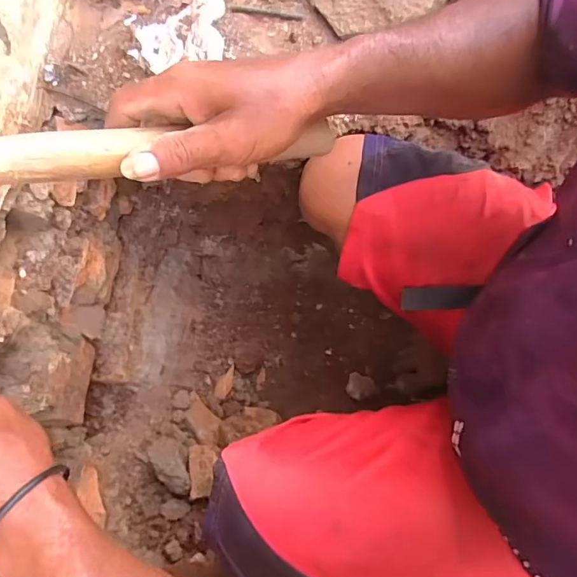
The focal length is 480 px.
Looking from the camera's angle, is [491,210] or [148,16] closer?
[491,210]

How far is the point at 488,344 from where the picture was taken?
1.222ft

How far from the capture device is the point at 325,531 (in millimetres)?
399

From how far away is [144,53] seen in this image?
533 mm

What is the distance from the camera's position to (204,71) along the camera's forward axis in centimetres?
26.9

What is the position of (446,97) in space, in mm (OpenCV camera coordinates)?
(120, -146, 344)

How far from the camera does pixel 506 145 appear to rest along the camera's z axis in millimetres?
591

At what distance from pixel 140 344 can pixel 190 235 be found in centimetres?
19.1

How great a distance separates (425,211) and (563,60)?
181 mm

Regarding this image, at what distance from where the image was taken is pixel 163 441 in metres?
0.743

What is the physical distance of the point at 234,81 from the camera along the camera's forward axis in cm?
27.2

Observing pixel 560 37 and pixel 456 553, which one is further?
pixel 456 553

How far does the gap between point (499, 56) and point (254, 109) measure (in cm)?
19.7

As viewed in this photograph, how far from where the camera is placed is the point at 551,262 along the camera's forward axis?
300mm

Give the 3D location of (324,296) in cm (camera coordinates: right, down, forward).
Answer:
(6.8, 0.9, 89.7)

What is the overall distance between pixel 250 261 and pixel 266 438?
0.481 meters

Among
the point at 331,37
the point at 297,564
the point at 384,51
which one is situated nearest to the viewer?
the point at 384,51

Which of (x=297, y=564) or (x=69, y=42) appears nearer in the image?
(x=297, y=564)

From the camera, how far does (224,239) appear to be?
0.848 metres

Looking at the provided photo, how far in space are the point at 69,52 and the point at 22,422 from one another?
1.415ft

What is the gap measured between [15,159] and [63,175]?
2.4 centimetres

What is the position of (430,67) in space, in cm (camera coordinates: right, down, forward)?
(10.2, -15.8, 32.1)

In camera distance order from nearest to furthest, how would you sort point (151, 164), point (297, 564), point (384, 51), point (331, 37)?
1. point (151, 164)
2. point (384, 51)
3. point (297, 564)
4. point (331, 37)
